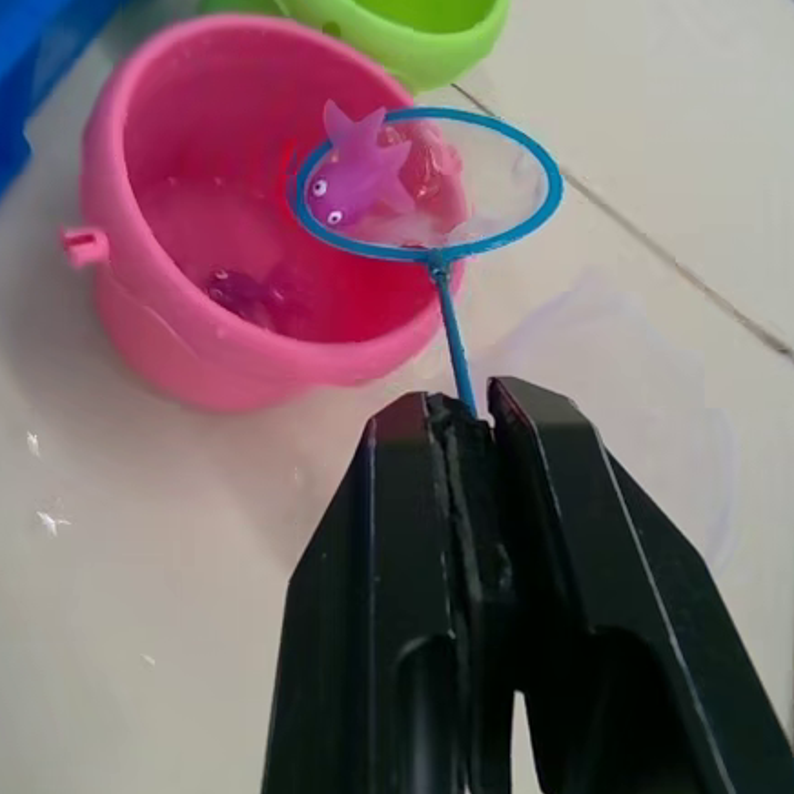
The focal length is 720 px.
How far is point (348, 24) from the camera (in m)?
0.235
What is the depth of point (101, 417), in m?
0.249
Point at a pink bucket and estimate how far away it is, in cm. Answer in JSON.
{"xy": [184, 201], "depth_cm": 26.7}
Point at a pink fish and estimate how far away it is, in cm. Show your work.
Pixel: (359, 177)
Opposite edges: (356, 222), (375, 112)
Apparent size = sqrt((375 - 356)^2 + (222 - 112)^2) = 112 px
Physical size ≈ 3.1 cm
Depth = focal length * physical size / apparent size = 720 * 3.1 / 112 = 19.9 cm
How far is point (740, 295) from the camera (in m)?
0.462
